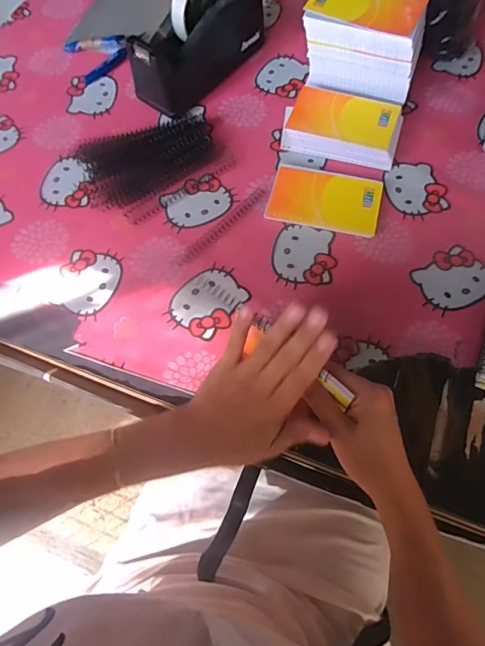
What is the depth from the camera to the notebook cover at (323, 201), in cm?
52.4
